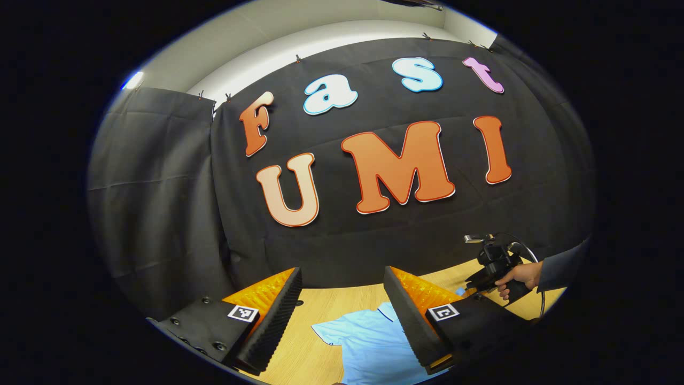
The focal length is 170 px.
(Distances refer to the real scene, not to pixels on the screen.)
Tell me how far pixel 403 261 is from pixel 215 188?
1.126m

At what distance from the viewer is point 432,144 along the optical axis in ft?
1.686

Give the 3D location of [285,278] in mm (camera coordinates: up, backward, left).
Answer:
(-80, -124, 48)

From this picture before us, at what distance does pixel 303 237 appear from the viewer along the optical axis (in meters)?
0.693

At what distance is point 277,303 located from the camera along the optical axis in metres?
0.085

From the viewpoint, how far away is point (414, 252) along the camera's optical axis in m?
0.592

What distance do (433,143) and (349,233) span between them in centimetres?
48.9

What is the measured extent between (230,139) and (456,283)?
141.6cm

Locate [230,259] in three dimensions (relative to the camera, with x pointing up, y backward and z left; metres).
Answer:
(-0.448, -0.835, 0.693)

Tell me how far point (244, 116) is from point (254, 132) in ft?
0.615

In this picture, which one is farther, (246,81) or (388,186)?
(246,81)

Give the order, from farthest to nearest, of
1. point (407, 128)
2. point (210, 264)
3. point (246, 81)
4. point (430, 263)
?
point (246, 81)
point (210, 264)
point (430, 263)
point (407, 128)

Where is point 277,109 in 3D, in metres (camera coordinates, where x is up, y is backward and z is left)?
(0.482, -0.697, 0.317)

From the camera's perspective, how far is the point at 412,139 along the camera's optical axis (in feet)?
1.731

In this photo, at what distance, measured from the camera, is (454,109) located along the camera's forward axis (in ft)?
1.569

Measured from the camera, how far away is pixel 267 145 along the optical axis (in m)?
0.732

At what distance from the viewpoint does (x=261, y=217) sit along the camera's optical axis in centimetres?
79.3

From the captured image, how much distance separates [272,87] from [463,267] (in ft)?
4.614

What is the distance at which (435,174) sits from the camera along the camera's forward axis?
52.4cm

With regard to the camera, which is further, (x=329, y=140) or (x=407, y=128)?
(x=329, y=140)

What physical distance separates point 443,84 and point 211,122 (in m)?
1.429

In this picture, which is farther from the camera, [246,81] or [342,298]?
[246,81]

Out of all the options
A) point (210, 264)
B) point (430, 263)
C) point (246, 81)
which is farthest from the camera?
point (246, 81)
